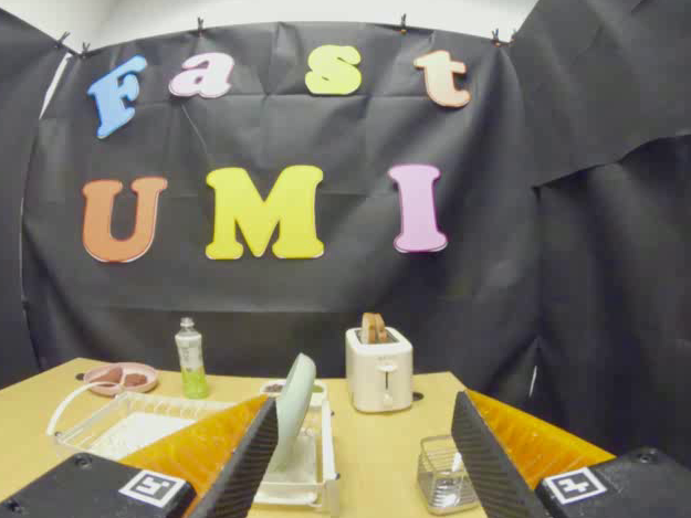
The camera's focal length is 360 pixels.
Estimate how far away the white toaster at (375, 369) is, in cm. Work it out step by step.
Real size ≈ 13.5 cm
Edges: (346, 370), (411, 368)
Size in pixels = √((411 - 346)² + (370 - 368)²) = 65 px
Distance from the camera = focal length × real size / size in pixels = 360 × 13.5 / 65 = 74.8 cm
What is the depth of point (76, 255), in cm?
88.8
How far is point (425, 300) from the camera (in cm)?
110.6
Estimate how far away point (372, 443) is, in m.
0.549
